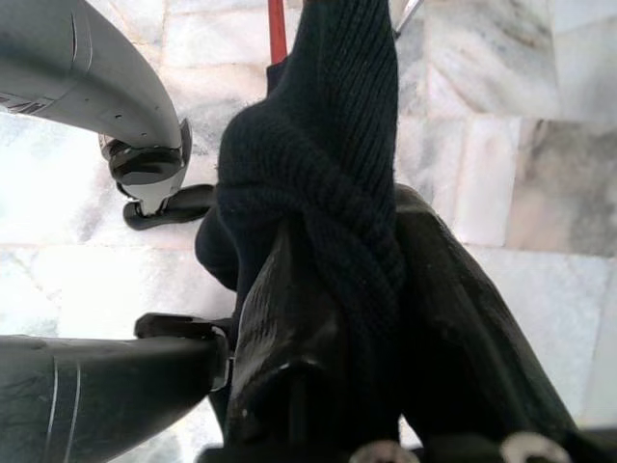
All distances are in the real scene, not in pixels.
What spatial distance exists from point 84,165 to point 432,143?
722 millimetres

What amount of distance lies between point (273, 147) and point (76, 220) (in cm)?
82.1

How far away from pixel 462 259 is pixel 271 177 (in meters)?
0.035

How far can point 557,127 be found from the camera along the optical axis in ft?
2.816

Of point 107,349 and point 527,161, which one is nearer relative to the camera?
point 107,349

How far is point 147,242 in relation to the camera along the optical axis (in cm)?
75.3

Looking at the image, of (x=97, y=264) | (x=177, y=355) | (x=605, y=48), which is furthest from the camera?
(x=605, y=48)

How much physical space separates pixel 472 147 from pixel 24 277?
0.935m

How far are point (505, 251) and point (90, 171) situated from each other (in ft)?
2.807

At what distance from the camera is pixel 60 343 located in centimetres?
25.1

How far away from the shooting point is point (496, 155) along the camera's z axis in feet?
2.732

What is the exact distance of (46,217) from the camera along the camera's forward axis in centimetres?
75.5

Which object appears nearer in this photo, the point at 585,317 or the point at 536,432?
the point at 536,432

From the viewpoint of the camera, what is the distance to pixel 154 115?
1.223 ft

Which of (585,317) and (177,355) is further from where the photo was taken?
(585,317)

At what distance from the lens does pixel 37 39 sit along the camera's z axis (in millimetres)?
242

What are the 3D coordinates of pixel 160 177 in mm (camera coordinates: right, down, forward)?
(-177, -60, 462)

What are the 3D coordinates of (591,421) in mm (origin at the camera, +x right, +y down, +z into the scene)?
(527, 361, 725)

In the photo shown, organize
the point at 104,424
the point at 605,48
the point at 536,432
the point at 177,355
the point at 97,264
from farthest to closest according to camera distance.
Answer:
the point at 605,48
the point at 97,264
the point at 177,355
the point at 104,424
the point at 536,432

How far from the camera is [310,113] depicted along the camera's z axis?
6.7 cm

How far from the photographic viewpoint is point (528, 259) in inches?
30.94

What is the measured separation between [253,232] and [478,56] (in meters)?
0.988

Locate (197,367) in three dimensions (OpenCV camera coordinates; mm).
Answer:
(-102, 126, 351)
